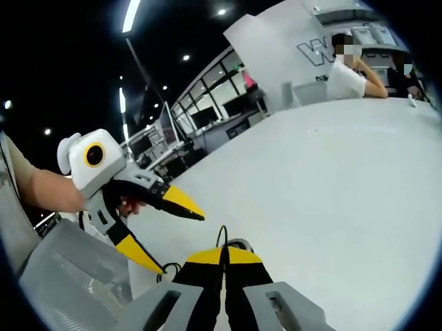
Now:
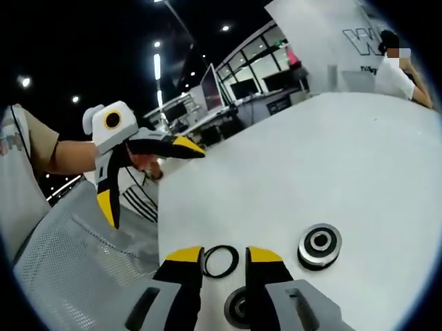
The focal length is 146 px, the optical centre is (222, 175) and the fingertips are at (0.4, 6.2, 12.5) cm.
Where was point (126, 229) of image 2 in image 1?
[105, 263]
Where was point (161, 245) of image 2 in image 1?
[131, 278]
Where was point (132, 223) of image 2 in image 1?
[113, 258]
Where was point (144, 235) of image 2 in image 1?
[124, 267]
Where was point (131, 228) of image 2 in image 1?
[111, 262]
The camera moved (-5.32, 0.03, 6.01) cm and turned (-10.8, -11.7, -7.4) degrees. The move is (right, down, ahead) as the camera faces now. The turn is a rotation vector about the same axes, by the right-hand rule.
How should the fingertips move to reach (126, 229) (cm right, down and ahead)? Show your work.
In image 1: (105, 263)
Lens distortion: too large to triangulate
Depth by eye ≈ 21.6 cm
Right of the camera ≈ -18.1 cm
Down from the camera ≈ 10.2 cm
Offset = (right, down, depth) - fingertips = (-18.1, 10.2, 21.6) - (0.4, 6.2, 12.5) = (-18.5, 4.0, 9.1) cm
If I closed now, would that point be between the fingertips? no
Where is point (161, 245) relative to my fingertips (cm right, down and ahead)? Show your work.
In image 1: (131, 278)
Lens distortion: too large to triangulate
Depth by eye ≈ 21.1 cm
Right of the camera ≈ -10.4 cm
Down from the camera ≈ 12.0 cm
Offset = (right, down, depth) - fingertips = (-10.4, 12.0, 21.1) - (0.4, 6.2, 12.5) = (-10.8, 5.8, 8.6) cm
If I closed now, would that point be between the fingertips? no
